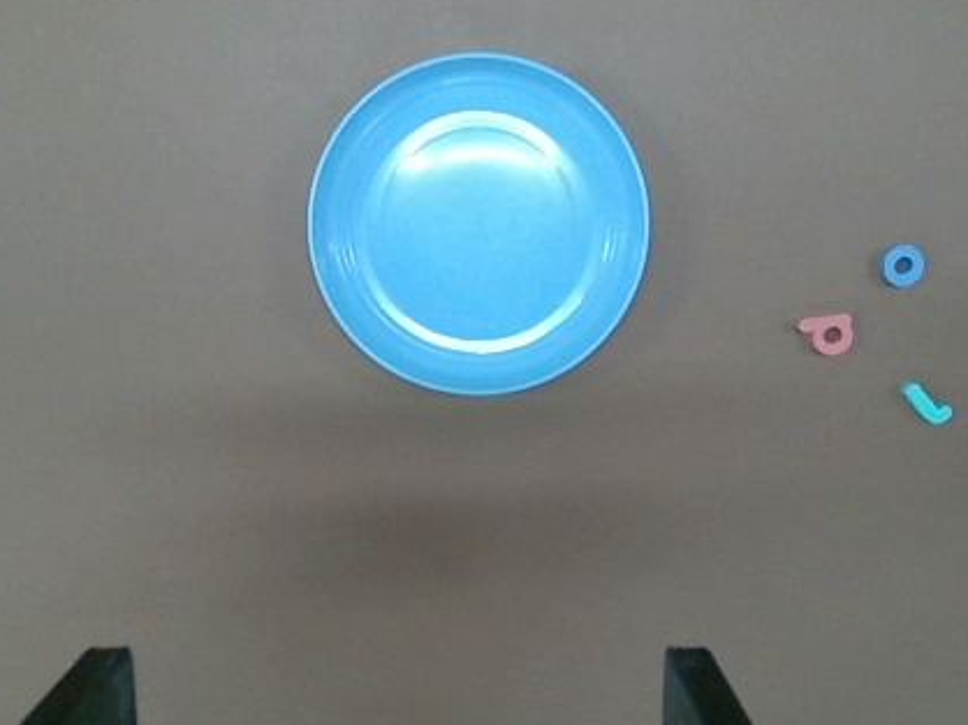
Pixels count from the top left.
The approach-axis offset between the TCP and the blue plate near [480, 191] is 38 centimeters.
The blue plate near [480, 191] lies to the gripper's right.
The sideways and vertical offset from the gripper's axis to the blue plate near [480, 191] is 2 centimeters right and 11 centimeters up.
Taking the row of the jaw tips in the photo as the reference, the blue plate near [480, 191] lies above it.
